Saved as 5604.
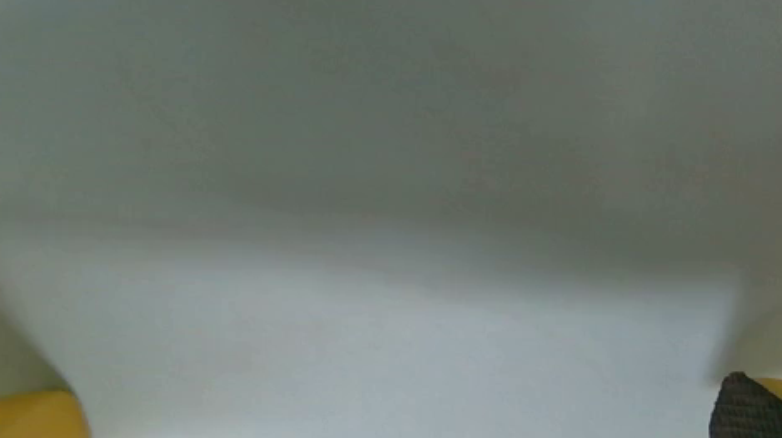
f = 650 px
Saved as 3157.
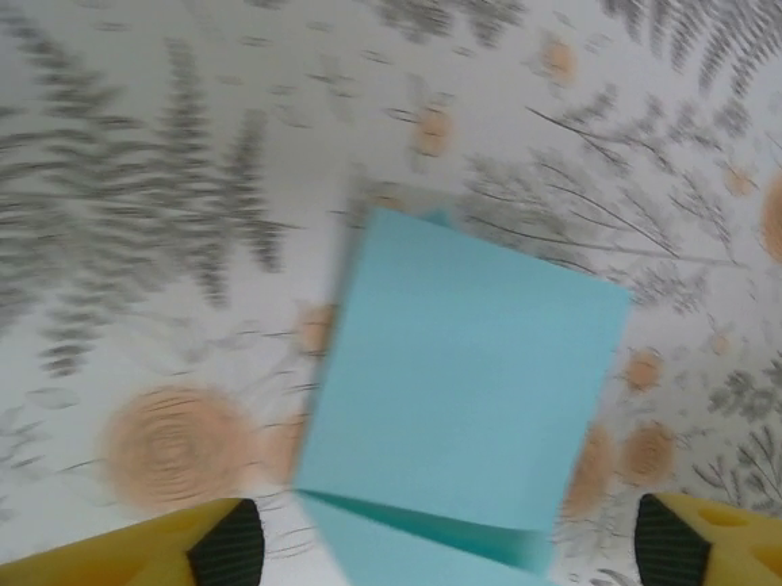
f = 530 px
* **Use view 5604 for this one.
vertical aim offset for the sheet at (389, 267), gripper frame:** 2.5 cm up.
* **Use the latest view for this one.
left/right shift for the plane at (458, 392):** 0.5 cm to the right.
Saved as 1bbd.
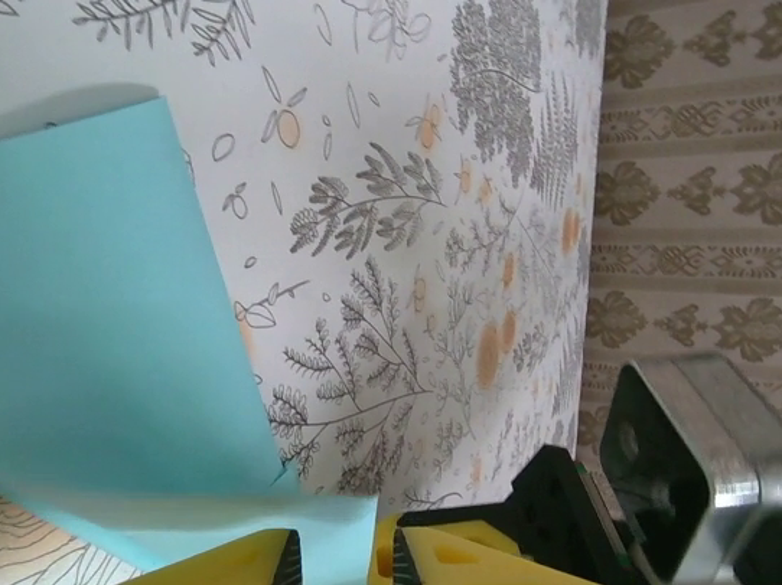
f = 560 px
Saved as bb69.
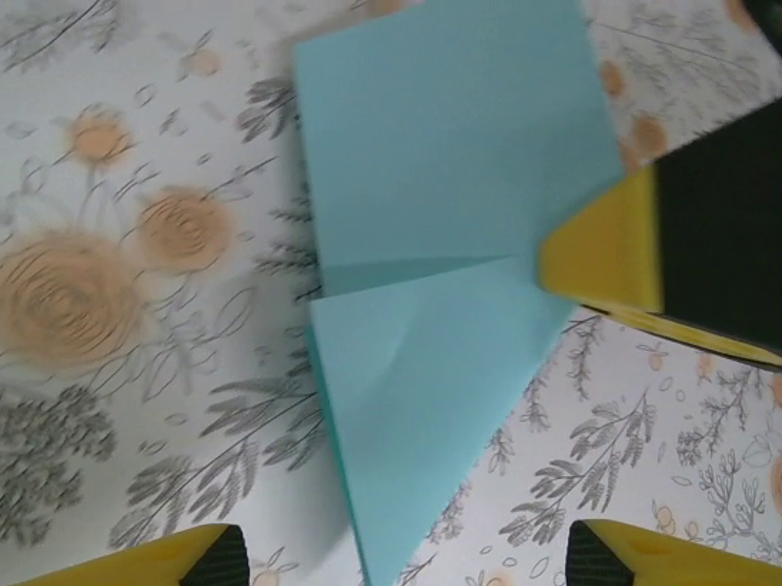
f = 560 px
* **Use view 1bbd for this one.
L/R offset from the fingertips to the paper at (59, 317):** 5.0 cm to the left.
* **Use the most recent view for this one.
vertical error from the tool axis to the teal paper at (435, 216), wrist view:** 3.2 cm up.
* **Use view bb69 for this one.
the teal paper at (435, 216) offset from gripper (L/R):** 1.0 cm to the right.
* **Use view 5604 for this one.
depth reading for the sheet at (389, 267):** 8.2 cm.
